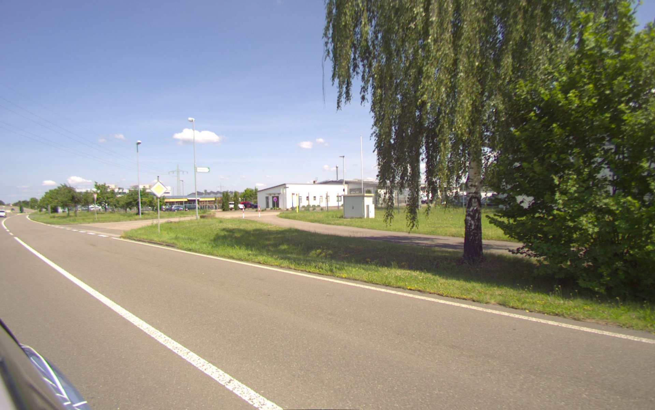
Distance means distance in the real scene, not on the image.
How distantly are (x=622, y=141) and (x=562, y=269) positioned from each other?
7.42ft

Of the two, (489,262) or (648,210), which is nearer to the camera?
(648,210)

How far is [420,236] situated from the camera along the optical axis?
13547 millimetres

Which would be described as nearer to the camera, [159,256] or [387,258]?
[387,258]

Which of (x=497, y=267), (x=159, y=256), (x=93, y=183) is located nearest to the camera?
(x=497, y=267)

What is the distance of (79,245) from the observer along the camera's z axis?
14.9 metres

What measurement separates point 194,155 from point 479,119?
2418cm

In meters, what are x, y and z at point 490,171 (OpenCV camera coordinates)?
(4.09, -0.76, 8.26)

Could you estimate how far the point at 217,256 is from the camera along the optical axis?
10.5 m

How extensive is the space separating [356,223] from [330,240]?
8.12m

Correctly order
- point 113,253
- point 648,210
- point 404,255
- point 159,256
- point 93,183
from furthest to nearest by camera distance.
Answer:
point 93,183
point 113,253
point 159,256
point 404,255
point 648,210

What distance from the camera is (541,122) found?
657 cm

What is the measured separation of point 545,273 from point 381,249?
4552 millimetres

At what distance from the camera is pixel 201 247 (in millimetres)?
11830

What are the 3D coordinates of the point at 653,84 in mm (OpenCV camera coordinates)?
(4964, -1732, 5102)

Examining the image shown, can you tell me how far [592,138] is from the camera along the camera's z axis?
18.9ft

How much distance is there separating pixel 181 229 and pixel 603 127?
67.9 ft

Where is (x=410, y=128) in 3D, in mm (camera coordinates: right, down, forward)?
(2271, -1886, 8756)

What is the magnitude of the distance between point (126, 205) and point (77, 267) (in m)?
48.6

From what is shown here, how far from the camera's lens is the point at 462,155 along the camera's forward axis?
908 cm

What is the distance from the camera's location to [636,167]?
210 inches

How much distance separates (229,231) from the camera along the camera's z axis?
683 inches

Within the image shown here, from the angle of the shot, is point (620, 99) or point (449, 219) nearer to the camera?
point (620, 99)
